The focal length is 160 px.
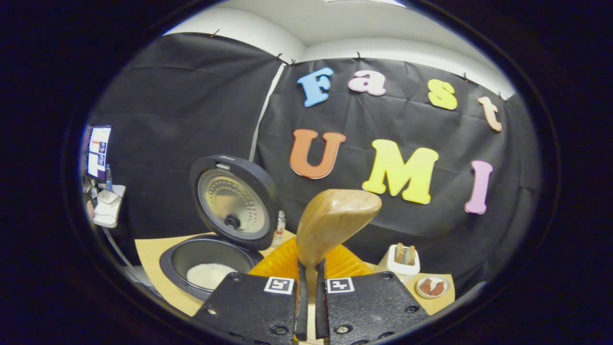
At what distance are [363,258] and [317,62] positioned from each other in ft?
5.18

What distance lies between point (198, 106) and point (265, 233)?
3.549 ft

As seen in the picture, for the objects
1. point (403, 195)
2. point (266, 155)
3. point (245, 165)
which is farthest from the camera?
point (266, 155)

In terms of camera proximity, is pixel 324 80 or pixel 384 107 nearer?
pixel 384 107

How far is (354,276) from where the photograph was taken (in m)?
0.07

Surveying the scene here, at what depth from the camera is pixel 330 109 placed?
0.86 m

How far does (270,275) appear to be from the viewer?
77 mm

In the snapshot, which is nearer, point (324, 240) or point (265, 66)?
point (324, 240)

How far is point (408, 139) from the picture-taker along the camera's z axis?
654mm

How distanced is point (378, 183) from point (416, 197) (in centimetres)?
21.5

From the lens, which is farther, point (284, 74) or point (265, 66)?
point (284, 74)

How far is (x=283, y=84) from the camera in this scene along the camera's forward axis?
1017 mm

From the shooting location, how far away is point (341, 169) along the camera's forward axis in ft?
2.59

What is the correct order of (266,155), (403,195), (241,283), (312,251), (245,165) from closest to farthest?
(241,283) → (312,251) → (245,165) → (403,195) → (266,155)

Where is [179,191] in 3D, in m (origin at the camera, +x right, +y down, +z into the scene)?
(-0.892, 0.122, 0.783)

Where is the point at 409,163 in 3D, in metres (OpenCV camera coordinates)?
(0.504, -0.075, 0.644)

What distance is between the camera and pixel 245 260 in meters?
0.29

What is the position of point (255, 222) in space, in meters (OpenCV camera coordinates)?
(-0.109, 0.109, 0.296)

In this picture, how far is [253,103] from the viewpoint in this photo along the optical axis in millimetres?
940

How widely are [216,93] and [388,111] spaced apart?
111.4 centimetres

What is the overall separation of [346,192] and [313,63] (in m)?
1.35

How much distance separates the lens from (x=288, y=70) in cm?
100.7

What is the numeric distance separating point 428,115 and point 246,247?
3.425 ft
